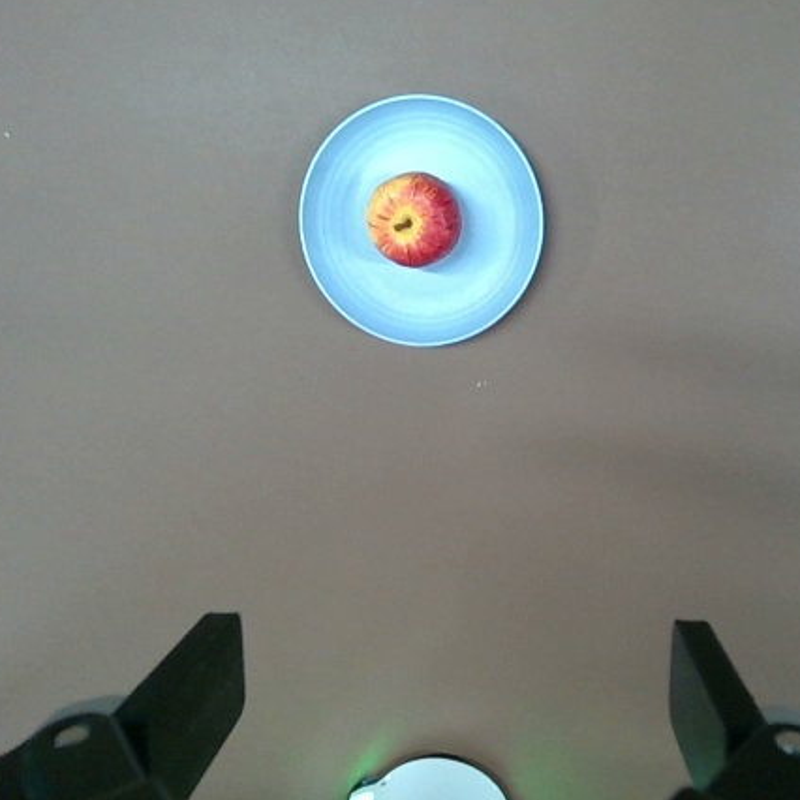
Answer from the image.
Question: If told to leave out the wider object, which of the apple or the blue plate at x=446, y=303 would you keep?
Answer: The apple

Question: Held at the same distance in front of a wrist camera, which would block less of the view, the blue plate at x=446, y=303 or the apple?
Answer: The apple

